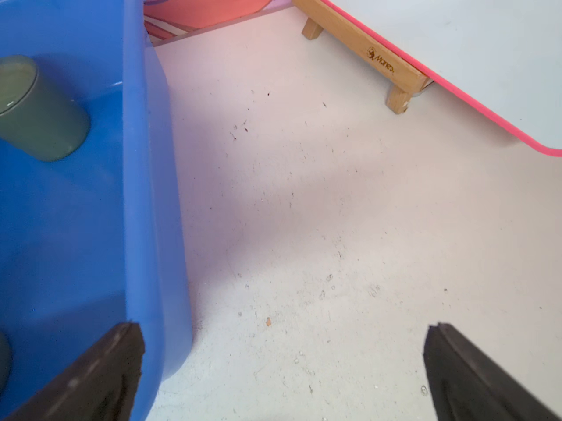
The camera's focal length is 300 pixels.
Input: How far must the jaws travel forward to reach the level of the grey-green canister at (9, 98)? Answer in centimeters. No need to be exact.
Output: ~23 centimeters
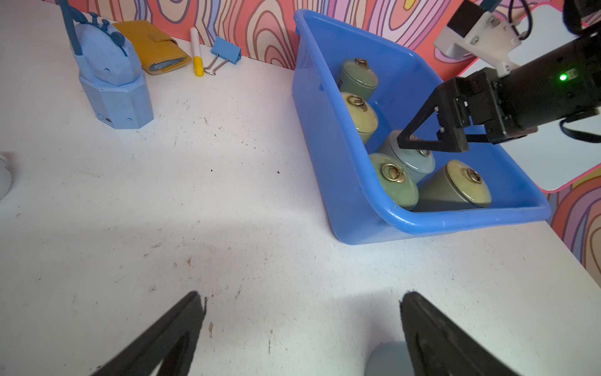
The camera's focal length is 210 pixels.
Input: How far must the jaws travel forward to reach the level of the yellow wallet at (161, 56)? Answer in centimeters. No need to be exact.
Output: ~32 centimeters
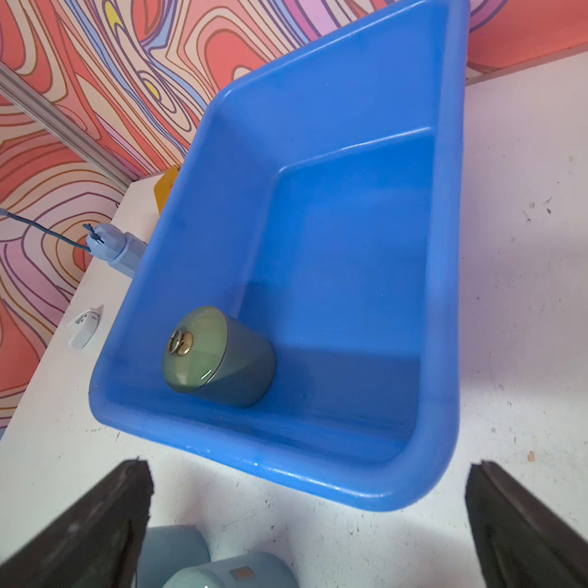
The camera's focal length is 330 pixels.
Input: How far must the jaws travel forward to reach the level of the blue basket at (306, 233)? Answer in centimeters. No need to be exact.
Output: ~36 centimeters
